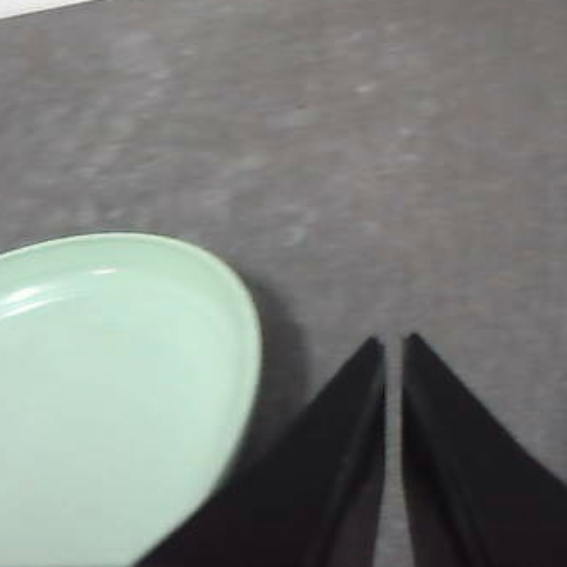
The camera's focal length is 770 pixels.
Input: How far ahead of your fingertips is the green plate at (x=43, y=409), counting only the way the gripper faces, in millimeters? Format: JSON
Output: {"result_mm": 137}
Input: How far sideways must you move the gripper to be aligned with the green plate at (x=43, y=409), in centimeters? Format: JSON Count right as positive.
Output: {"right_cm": -13.1}
